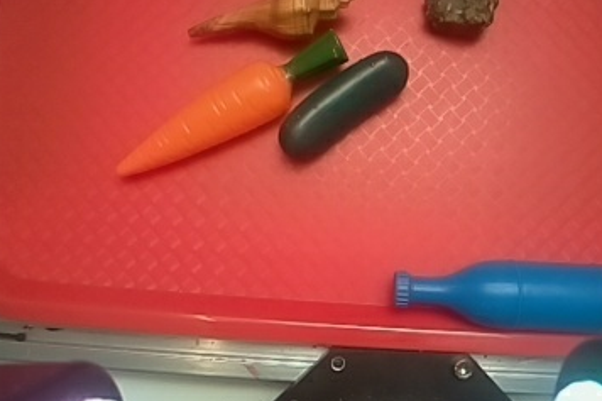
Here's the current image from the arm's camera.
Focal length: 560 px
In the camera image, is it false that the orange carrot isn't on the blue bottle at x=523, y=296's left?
yes
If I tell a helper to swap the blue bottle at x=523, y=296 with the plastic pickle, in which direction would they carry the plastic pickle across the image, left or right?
right
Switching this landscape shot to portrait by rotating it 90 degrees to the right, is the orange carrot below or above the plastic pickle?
above
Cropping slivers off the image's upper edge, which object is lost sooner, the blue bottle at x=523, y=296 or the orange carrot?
the orange carrot
